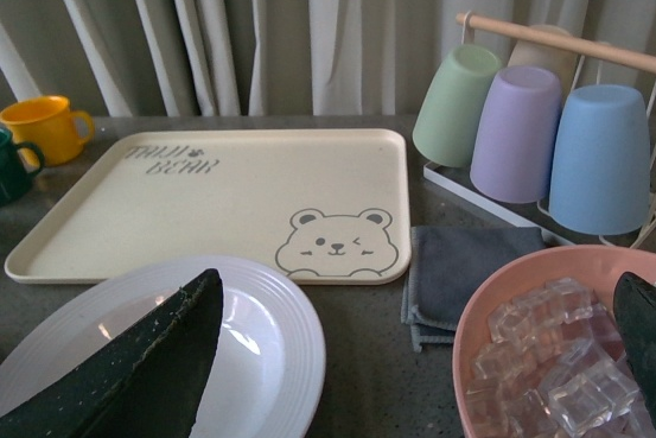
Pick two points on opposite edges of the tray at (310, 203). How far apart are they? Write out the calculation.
Physical size ≈ 38.3 cm
Opposite edges: (53, 206), (408, 206)
Size in the image = 408 - 53 = 355 px
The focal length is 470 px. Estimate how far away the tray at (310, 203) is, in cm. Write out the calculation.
Distance = focal length × physical size / size in the image = 470 × 38.3 / 355 = 50.7 cm
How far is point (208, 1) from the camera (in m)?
0.59
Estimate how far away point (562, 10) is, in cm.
58.4
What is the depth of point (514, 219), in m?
0.47
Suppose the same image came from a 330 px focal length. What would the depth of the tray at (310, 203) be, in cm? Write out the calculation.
Distance = focal length × physical size / size in the image = 330 × 38.3 / 355 = 35.6 cm
